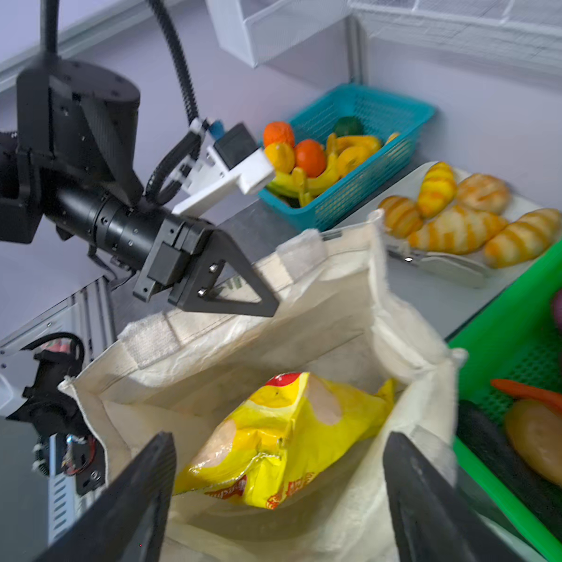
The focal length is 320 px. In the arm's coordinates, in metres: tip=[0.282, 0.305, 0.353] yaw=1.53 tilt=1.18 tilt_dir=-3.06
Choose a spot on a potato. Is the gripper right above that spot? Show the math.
Potato: at (560, 447)
Going straight down, the gripper lands at: (343, 510)
Offset right in the image ~ 0.198 m
Offset up in the image ~ 0.046 m
Image right, in the arm's axes = (cos(yaw), sin(yaw)) = (cos(1.53), sin(1.53)) = (0.041, 0.999)
Image up, in the arm's axes = (-sin(yaw), cos(yaw)) = (-0.999, 0.041)
Move = offset right * image right + offset up * image up = 0.198 * (0.041, 0.999) + 0.046 * (-0.999, 0.041) = (-0.038, 0.200) m
Target = tip + move = (0.282, 0.305) + (-0.038, 0.200) = (0.244, 0.505) m
Distance to move = sqrt((-0.038)**2 + 0.200**2) = 0.204 m
Lined up (within 0.02 m)? 0.204 >= 0.02, so no
